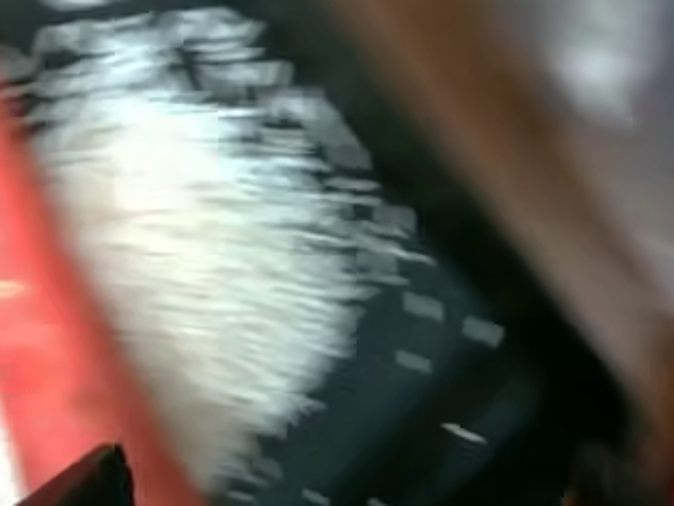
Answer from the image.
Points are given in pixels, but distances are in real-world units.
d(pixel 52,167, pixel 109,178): 1.2 centimetres
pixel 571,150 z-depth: 20.7 centimetres
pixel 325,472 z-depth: 21.2 centimetres
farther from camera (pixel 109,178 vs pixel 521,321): pixel 521,321
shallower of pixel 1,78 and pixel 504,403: pixel 1,78
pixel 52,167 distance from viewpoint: 16.2 centimetres
